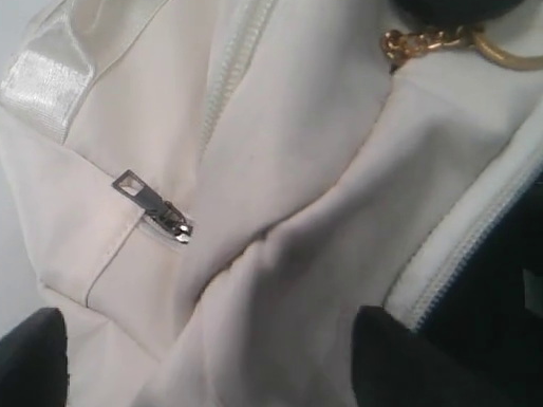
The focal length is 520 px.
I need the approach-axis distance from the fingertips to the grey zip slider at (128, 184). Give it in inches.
4 in

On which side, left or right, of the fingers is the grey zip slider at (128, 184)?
left

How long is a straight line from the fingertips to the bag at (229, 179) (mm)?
40 mm

